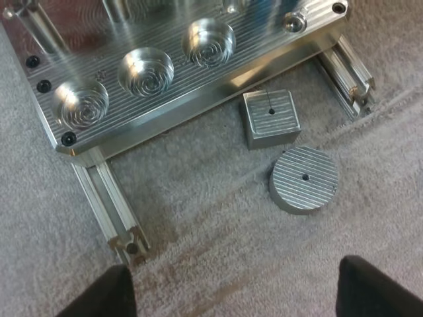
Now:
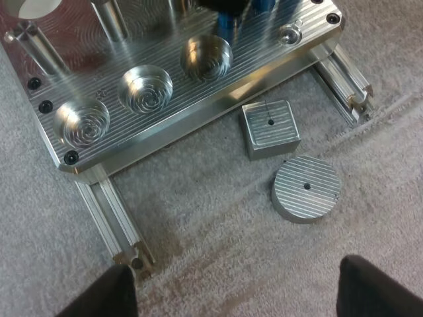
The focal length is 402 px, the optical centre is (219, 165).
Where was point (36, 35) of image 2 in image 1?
[36, 11]
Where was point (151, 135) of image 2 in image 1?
[150, 120]
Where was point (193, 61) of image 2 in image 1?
[195, 45]
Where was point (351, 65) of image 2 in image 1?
[354, 56]
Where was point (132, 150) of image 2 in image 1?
[130, 134]
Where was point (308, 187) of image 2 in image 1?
[307, 178]
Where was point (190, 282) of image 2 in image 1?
[184, 269]
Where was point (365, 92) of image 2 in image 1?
[367, 85]
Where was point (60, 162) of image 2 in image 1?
[57, 143]
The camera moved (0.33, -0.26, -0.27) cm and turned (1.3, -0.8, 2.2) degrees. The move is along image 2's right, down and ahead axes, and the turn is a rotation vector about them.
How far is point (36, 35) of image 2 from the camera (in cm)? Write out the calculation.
Same point in image 1: (36, 11)
Lens distortion: small
Corrected for the turn = (36, 11) rotated by (-1.3, 0.8, -2.2) degrees = (39, 29)
Disparity in y = 29 - 35 = -6 px, too small to triangulate
Depth by eye ≈ 26.7 cm
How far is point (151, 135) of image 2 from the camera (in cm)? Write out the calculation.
Same point in image 1: (150, 120)
Lens distortion: small
Corrected for the turn = (150, 120) rotated by (-1.3, 0.8, -2.2) degrees = (154, 132)
Disparity in x = 154 - 151 = 3 px, too small to triangulate
Depth by eye ≈ 29.7 cm
